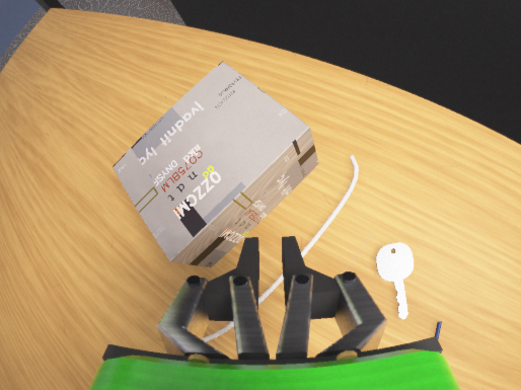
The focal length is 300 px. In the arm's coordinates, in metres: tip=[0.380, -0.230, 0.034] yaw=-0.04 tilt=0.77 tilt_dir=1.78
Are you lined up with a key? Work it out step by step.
Key: at (395, 270)
Where the gripper would land if it went straight down: (302, 262)
Error right in the picture ≈ 0.067 m
Error up in the picture ≈ -0.012 m
Picture right, in the arm's axes = (cos(yaw), sin(yaw)) = (cos(-0.04), sin(-0.04)) = (0.999, -0.040)
Picture up, in the arm's axes = (-sin(yaw), cos(yaw)) = (0.040, 0.999)
Move = error right × picture right + error up × picture up = 0.067 × (0.999, -0.040) + (-0.012) × (0.040, 0.999) = (0.066, -0.015) m
Target = tip + move = (0.380, -0.230) + (0.066, -0.015) = (0.446, -0.245) m
Distance to move = √(0.066² + (-0.015)²) = 0.068 m
Lined up (within 0.02 m)? 0.068 ≥ 0.02, so no
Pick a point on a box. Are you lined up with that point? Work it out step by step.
Box: at (215, 166)
Where the gripper would land if it went straight down: (302, 262)
Error right in the picture ≈ -0.043 m
Error up in the picture ≈ 0.057 m
Picture right, in the arm's axes = (cos(yaw), sin(yaw)) = (cos(-0.04), sin(-0.04)) = (0.999, -0.040)
Picture up, in the arm's axes = (-sin(yaw), cos(yaw)) = (0.040, 0.999)
Move = error right × picture right + error up × picture up = -0.043 × (0.999, -0.040) + 0.057 × (0.040, 0.999) = (-0.041, 0.059) m
Target = tip + move = (0.380, -0.230) + (-0.041, 0.059) = (0.339, -0.171) m
Distance to move = √((-0.041)² + 0.059²) = 0.072 m
Lined up (within 0.02 m)? 0.072 ≥ 0.02, so no
